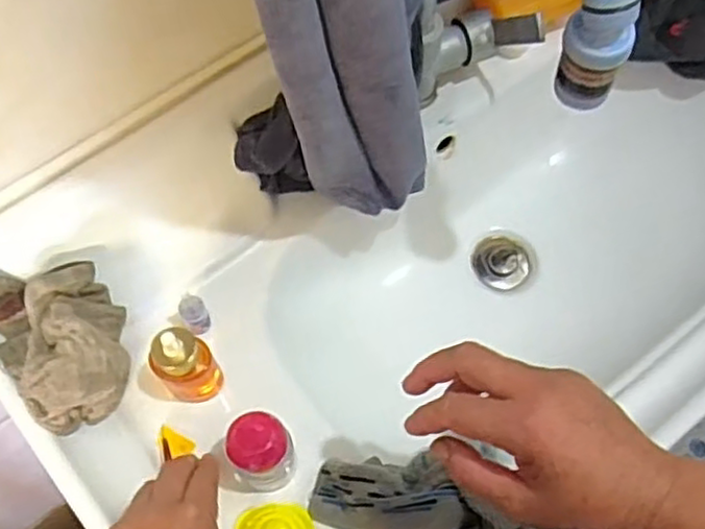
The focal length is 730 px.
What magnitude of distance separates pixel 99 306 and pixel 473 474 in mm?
371

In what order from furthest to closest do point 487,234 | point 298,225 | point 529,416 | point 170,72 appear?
1. point 487,234
2. point 298,225
3. point 170,72
4. point 529,416

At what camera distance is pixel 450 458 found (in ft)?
1.294

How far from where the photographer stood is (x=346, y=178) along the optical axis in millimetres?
586

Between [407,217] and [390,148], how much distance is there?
0.708 ft

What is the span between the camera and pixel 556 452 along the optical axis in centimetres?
35.1

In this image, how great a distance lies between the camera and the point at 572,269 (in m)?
0.782

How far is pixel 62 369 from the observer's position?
1.806 ft

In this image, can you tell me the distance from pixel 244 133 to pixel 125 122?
0.098 m

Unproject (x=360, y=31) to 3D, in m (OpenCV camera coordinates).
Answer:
(0.006, -0.130, 0.437)

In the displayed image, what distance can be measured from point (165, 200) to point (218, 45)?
0.447ft

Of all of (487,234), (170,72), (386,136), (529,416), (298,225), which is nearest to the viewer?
(529,416)

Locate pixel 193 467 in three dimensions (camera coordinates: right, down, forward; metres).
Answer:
(-0.111, 0.145, 0.510)

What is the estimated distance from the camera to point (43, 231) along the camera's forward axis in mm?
622

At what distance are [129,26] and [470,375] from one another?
36.8 centimetres

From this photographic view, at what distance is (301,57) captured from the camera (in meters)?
0.442

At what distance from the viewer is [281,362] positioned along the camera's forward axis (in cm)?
63.5

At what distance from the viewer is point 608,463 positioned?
35.6 centimetres

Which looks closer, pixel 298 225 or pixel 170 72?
pixel 170 72

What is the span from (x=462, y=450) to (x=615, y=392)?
0.273 m

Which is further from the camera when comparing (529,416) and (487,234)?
(487,234)

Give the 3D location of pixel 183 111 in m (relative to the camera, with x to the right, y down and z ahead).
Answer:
(-0.140, -0.126, 0.650)
